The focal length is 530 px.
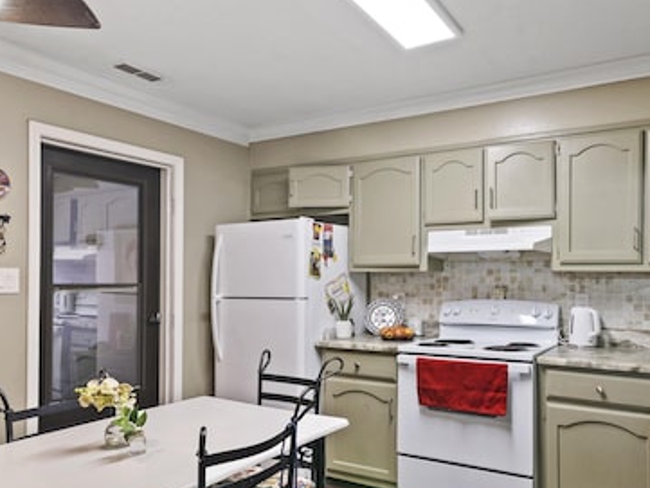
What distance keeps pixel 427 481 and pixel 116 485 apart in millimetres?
1784

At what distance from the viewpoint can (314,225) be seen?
336 cm

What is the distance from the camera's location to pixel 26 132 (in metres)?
2.86

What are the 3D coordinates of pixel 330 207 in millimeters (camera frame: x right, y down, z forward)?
(55, -245, 3678)

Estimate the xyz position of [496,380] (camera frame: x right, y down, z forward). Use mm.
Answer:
(858, 683, 2528)

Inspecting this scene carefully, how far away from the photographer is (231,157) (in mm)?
3988

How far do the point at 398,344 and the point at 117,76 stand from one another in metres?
2.16

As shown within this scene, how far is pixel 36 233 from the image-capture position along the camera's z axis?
2.85m

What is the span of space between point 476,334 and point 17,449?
7.77ft

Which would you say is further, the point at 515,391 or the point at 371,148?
the point at 371,148

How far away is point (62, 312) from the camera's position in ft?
10.1

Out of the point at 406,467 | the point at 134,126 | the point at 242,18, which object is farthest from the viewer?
the point at 134,126

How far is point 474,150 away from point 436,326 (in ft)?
3.94

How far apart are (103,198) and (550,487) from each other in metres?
2.94

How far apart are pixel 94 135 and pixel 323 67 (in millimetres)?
1345

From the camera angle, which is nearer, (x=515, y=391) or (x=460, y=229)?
(x=515, y=391)

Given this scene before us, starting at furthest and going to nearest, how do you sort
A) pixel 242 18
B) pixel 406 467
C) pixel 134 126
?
pixel 134 126
pixel 406 467
pixel 242 18

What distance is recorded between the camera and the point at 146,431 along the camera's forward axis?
6.70ft

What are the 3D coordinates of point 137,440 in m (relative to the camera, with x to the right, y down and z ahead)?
(-0.61, 0.65, 1.82)

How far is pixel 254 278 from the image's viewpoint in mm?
3457

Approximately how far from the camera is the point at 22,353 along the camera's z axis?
9.15 feet

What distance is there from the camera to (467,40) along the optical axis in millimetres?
2433

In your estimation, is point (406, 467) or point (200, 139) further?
point (200, 139)
